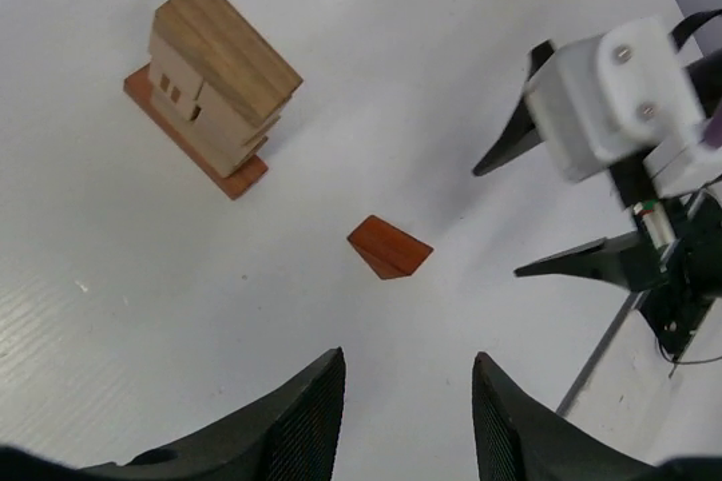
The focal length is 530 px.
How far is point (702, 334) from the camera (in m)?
0.63
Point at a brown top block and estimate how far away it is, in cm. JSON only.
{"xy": [197, 22], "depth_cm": 22.5}
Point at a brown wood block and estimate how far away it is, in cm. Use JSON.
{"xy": [393, 254], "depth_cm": 37.5}
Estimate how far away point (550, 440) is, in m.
0.09
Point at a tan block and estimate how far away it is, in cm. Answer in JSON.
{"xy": [167, 60], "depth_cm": 24.7}
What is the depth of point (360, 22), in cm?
39.9
